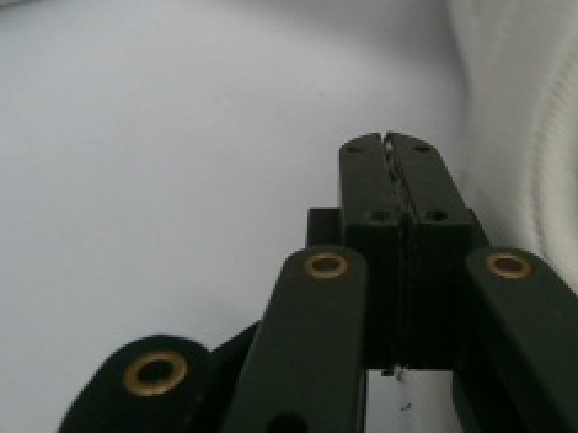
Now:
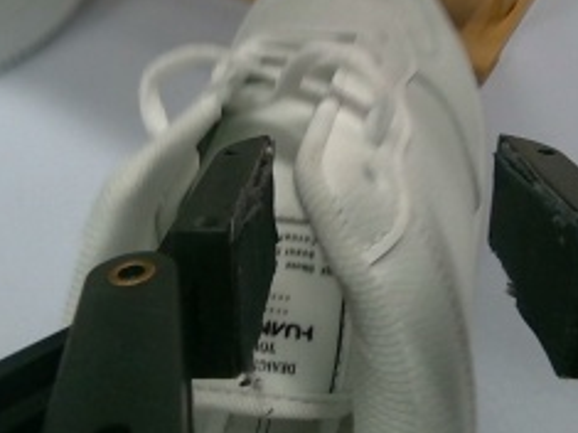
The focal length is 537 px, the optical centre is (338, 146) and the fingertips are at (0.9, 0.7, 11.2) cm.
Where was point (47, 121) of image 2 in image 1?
[219, 15]
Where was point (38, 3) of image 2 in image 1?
out of view
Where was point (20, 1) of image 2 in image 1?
out of view
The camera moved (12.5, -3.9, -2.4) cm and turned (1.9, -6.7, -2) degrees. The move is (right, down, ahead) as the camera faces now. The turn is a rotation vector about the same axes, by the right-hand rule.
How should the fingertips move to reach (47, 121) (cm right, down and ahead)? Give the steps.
In image 1: (219, 15)
Lens distortion: small
Corrected for the turn = (219, 15) rotated by (-1.9, 6.7, 2) degrees = (288, 33)
Disparity in x = 288 - 47 = 241 px
Pixels from centre = 288 - 338 = -50 px
Depth = (focal length · move right - pixels from centre · move ahead) / disparity = (537 · 12.5 - (-50) · (-2.4)) / 241 = (6712.5 - 120) / 241 = 6592.5 / 241 = 27.4 cm
Right of the camera = (x - centre x) · depth / focal length = (47 - 338) · 27.4 / 537 = -14.8 cm
Down from the camera = (y - centre y) · depth / focal length = (121 - 146) · 27.4 / 537 = -1.3 cm
From the fingertips = (right, down, depth) - fingertips = (-14.8, -1.3, 27.4) - (0.9, 0.7, 11.2) = (-15.7, -2.0, 16.2) cm
Between the fingers? no
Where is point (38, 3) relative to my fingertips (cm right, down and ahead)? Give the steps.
In image 1: out of view, so can't triangulate
Depth ≈ 28.8 cm
Right of the camera ≈ -16.3 cm
Down from the camera ≈ -7.8 cm
From the fingertips = (right, down, depth) - fingertips = (-16.3, -7.8, 28.8) - (0.9, 0.7, 11.2) = (-17.2, -8.5, 17.6) cm
Between the fingers? no
